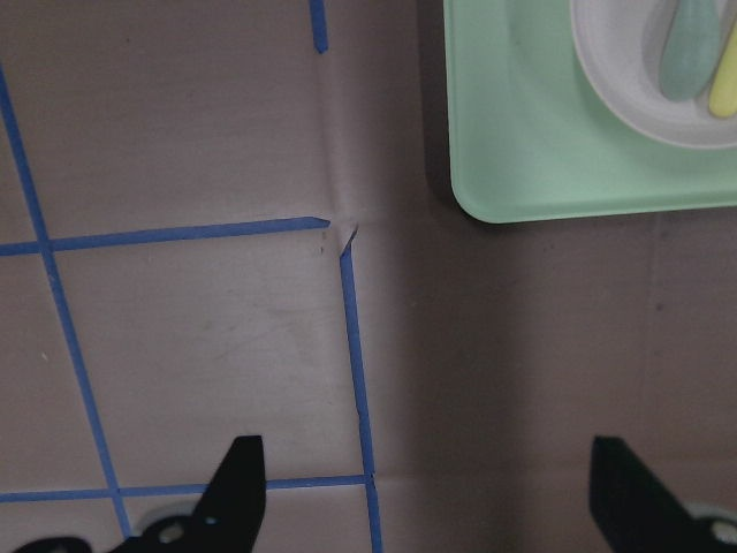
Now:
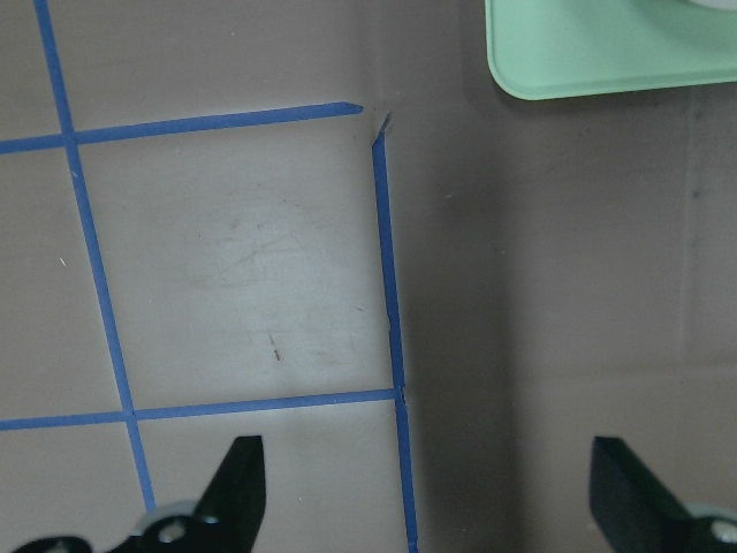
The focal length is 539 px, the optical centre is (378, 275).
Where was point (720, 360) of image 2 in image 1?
[679, 455]
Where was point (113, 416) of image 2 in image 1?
[99, 493]
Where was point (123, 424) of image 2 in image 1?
[109, 500]
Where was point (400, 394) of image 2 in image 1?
[370, 480]
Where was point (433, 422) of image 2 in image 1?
[401, 504]
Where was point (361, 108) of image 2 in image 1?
[327, 223]
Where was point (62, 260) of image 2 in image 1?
[44, 355]
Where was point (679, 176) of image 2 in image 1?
[644, 290]
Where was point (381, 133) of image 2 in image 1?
[348, 245]
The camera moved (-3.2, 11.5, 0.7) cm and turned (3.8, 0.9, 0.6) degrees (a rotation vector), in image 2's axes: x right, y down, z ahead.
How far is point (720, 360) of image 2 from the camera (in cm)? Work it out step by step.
Same point in image 1: (679, 455)
Lens distortion: small
Corrected for the turn = (679, 455) rotated by (-3.8, -0.9, -0.6) degrees = (677, 491)
Disparity in y = 491 - 360 = 131 px
Pixels from centre = 491 - 275 = 216 px
Depth = (focal length * move down - pixels from centre * move ahead) / disparity = (539 * 11.5 - 216 * 0.7) / 131 = (6198.5 - 151.2) / 131 = 6047.3 / 131 = 46.2 cm
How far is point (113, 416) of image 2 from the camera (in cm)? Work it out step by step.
Same point in image 1: (99, 493)
Lens distortion: small
Corrected for the turn = (99, 493) rotated by (-3.8, -0.9, -0.6) degrees = (82, 541)
Disparity in y = 541 - 416 = 125 px
Pixels from centre = 541 - 275 = 266 px
Depth = (focal length * move down - pixels from centre * move ahead) / disparity = (539 * 11.5 - 266 * 0.7) / 125 = (6198.5 - 186.2) / 125 = 6012.3 / 125 = 48.1 cm
